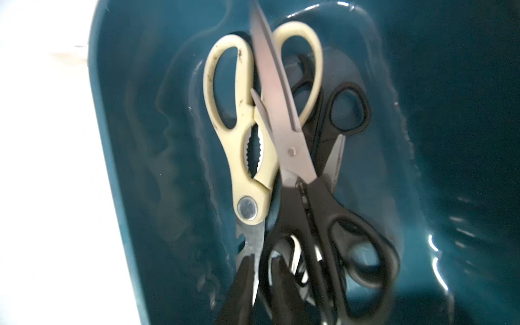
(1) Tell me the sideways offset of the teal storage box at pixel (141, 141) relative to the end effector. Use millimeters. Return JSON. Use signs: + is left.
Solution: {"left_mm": 65}
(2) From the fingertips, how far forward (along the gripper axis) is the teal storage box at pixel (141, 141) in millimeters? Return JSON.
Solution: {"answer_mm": 29}
